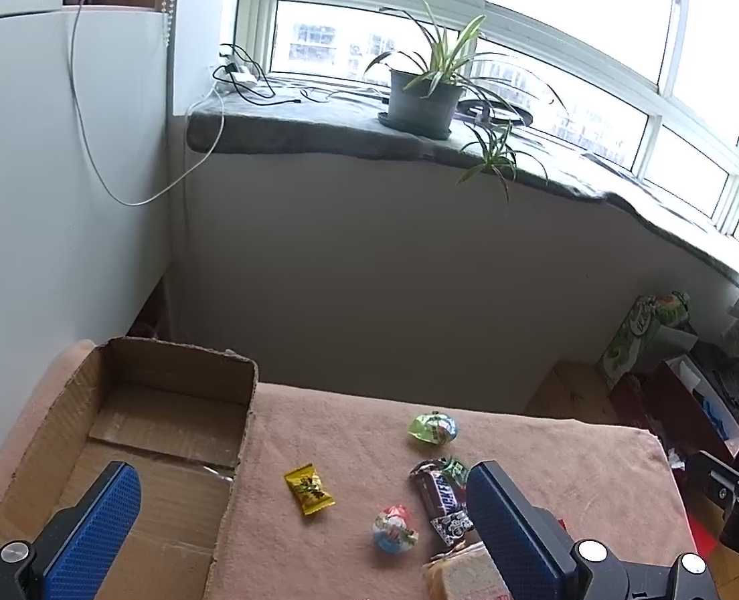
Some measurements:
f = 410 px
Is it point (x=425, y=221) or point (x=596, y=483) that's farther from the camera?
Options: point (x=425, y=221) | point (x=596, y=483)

point (x=425, y=221)

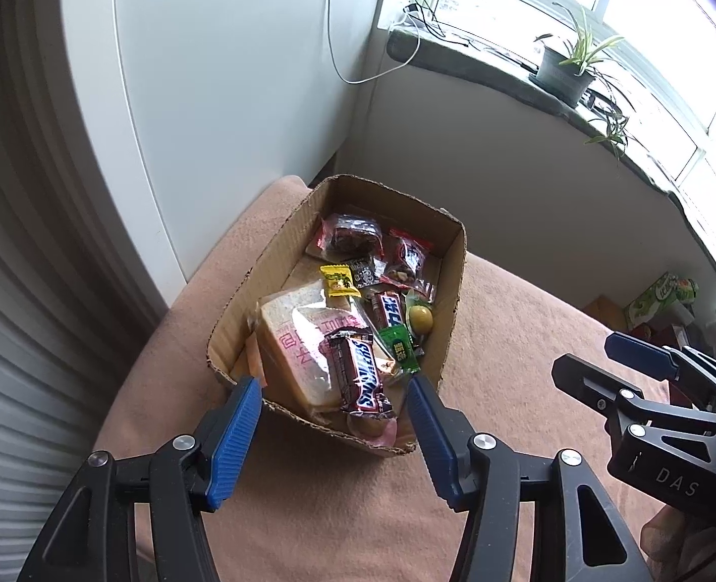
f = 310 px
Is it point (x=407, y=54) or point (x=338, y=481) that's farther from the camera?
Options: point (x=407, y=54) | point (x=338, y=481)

point (x=407, y=54)

